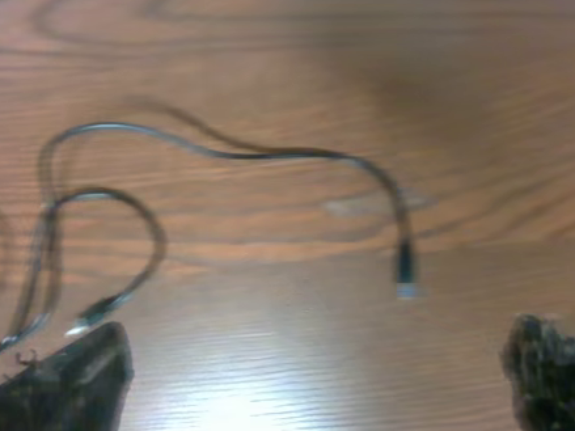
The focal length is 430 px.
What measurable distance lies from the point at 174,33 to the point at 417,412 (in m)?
0.391

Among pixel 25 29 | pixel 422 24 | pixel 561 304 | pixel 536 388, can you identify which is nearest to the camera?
pixel 536 388

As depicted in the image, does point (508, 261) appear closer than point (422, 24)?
Yes

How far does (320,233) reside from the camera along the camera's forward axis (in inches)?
14.21

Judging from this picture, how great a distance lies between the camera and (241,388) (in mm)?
352

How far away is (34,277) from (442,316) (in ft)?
1.145

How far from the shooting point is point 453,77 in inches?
14.43

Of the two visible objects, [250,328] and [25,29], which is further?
[25,29]

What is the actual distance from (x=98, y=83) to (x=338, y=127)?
222mm

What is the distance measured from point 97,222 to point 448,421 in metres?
0.338

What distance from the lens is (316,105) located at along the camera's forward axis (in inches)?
14.73

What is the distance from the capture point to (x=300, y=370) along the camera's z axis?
350mm

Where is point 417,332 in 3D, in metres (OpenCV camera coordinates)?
(0.107, 0.096, 0.345)

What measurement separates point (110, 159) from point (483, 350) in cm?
35.8

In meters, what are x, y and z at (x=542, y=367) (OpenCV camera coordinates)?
(0.054, 0.032, 0.087)

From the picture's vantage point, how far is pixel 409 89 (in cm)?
36.9

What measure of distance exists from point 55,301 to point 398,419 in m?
0.305

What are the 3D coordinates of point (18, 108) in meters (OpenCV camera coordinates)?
(-0.245, -0.098, 0.397)

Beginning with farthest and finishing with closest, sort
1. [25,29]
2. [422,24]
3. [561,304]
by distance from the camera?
[25,29], [422,24], [561,304]

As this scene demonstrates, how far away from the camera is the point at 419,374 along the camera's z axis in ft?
1.120

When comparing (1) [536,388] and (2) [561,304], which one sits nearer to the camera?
(1) [536,388]

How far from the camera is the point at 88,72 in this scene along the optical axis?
1.298ft

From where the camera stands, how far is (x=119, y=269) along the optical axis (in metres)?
0.372
